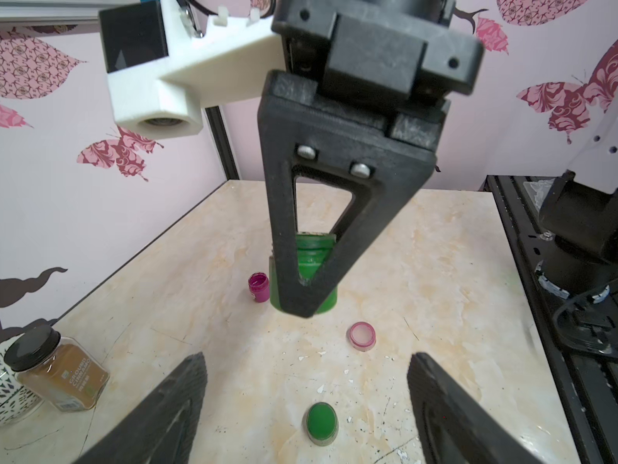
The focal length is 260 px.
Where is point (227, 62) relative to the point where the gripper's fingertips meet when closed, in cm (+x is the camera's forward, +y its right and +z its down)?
(0.9, -3.2, -11.4)

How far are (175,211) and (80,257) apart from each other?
0.23m

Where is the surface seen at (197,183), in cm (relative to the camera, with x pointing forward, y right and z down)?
(75.5, -33.2, -13.5)

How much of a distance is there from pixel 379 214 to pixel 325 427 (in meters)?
0.25

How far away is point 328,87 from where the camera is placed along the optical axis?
86mm

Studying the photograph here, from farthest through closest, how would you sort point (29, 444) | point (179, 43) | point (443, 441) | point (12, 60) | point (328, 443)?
1. point (12, 60)
2. point (29, 444)
3. point (328, 443)
4. point (179, 43)
5. point (443, 441)

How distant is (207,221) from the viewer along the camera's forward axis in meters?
0.64

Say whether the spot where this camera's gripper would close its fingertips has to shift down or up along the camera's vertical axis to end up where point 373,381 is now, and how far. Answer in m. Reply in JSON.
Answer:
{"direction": "down", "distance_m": 0.114}

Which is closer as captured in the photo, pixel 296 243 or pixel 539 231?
pixel 296 243

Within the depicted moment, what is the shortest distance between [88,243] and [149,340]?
274 millimetres

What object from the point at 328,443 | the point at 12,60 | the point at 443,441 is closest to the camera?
the point at 443,441

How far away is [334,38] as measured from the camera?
0.08 metres

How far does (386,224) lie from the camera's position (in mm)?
103

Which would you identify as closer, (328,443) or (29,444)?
(328,443)

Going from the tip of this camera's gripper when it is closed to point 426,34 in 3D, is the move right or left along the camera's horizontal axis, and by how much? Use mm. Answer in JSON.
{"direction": "right", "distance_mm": 36}

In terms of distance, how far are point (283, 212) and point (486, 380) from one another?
0.32 meters

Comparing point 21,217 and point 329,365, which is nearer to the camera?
point 329,365

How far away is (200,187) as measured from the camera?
2.518 ft

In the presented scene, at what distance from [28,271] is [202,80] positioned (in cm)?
55.9

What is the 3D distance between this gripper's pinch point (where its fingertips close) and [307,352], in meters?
0.27

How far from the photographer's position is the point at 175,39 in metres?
0.10

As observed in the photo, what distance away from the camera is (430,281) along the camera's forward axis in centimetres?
41.0

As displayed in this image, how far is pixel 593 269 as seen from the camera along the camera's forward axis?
0.31m

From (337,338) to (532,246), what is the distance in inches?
13.78

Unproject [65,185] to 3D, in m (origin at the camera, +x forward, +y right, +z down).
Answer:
(0.470, -0.457, -0.083)

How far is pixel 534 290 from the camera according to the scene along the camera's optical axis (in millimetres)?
372

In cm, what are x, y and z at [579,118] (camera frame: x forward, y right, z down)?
(51.7, 53.6, -21.0)
